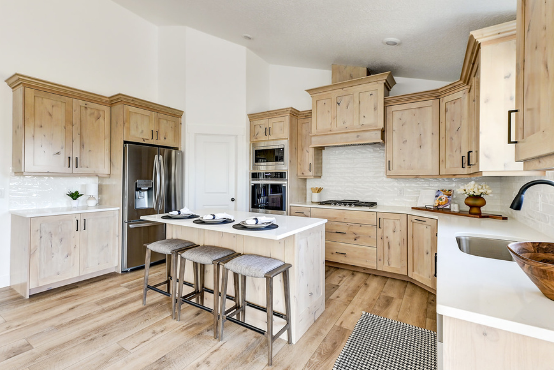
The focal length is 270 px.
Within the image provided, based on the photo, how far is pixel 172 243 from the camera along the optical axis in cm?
260

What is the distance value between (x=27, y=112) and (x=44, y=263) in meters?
1.67

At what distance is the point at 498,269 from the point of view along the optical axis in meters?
1.22

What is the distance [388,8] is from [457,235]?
6.74 ft

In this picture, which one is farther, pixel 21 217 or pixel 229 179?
pixel 229 179

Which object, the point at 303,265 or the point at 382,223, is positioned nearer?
the point at 303,265

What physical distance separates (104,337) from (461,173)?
3.69m

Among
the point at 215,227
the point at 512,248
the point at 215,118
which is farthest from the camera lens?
the point at 215,118

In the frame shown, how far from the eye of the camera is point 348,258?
12.2ft

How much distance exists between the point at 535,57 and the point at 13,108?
4.49 meters

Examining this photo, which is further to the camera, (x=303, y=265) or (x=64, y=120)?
(x=64, y=120)

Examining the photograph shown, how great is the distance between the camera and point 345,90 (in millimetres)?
3771

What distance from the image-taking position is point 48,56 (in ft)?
11.0

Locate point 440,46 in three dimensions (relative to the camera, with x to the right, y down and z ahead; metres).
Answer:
(1.76, -1.50, 3.00)

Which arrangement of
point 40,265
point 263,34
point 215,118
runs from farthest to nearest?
point 215,118, point 263,34, point 40,265

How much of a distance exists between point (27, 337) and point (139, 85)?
11.9 feet

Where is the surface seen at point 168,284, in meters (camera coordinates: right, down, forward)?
(-1.16, 1.05, 2.89)

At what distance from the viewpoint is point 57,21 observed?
11.3 ft

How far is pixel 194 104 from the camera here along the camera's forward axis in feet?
14.1

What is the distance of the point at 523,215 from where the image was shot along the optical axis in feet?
8.49

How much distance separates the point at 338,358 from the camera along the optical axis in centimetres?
194

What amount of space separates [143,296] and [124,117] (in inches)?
90.9

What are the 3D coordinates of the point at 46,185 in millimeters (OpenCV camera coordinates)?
(-2931, 12, 3380)
